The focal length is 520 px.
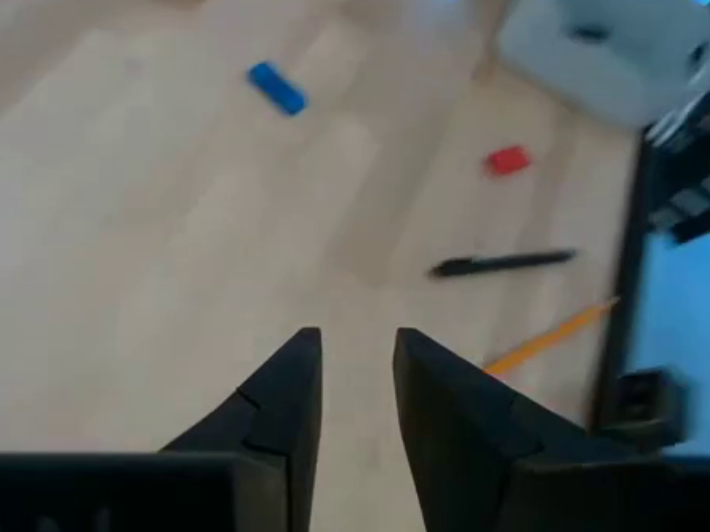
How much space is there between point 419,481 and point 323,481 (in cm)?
24.4

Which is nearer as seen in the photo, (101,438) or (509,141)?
(101,438)

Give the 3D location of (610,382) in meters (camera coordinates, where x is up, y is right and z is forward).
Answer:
(-0.089, 0.194, 0.413)

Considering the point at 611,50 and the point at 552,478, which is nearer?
the point at 552,478

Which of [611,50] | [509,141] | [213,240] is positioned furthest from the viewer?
[611,50]

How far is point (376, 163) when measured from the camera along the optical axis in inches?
16.77

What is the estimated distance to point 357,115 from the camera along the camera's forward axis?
17.27 inches

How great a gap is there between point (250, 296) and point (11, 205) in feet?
0.530

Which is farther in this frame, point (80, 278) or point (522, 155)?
point (522, 155)

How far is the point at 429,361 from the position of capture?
91mm

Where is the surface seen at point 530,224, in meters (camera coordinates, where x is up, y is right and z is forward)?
(0.036, 0.149, 0.462)

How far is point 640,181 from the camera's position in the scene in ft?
1.770

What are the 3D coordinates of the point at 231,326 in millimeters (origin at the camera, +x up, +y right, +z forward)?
(-39, -81, 330)

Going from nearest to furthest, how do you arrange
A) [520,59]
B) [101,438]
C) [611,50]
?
1. [101,438]
2. [520,59]
3. [611,50]

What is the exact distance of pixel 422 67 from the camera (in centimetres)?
49.0

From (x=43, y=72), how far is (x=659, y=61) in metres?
0.611

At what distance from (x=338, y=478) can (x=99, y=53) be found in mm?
347

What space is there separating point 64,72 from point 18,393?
22.9cm

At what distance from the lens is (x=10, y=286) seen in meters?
0.289

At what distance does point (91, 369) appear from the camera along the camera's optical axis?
29.0 cm

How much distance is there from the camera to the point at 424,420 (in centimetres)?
8.8

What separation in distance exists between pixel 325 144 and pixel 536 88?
0.831 feet

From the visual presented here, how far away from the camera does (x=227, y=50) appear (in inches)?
16.36
